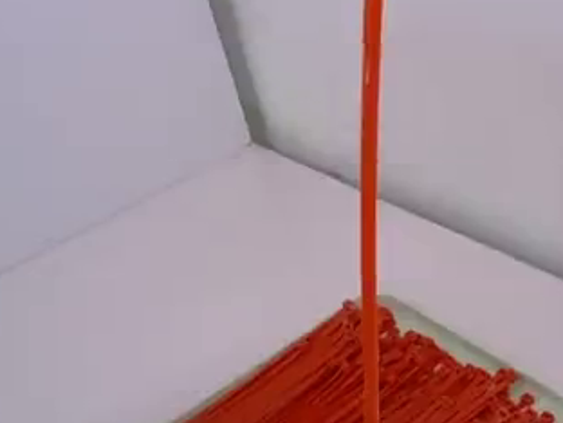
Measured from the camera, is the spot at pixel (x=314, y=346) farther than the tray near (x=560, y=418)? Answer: yes
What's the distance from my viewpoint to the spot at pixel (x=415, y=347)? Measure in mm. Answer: about 593 millimetres
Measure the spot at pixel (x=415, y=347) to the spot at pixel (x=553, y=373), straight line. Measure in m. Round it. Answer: about 0.12 metres
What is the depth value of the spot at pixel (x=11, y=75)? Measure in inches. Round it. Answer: about 33 inches
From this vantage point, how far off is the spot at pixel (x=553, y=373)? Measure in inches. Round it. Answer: about 21 inches
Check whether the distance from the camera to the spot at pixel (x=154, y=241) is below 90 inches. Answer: yes
